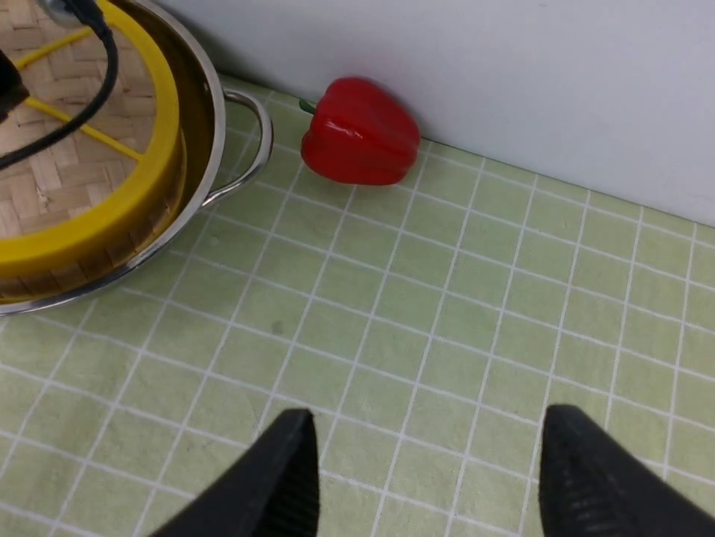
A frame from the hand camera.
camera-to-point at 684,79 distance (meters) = 0.447
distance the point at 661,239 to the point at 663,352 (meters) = 0.103
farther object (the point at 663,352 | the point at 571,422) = point at 663,352
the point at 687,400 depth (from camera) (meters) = 0.504
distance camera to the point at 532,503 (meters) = 0.464
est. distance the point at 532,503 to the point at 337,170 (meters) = 0.288
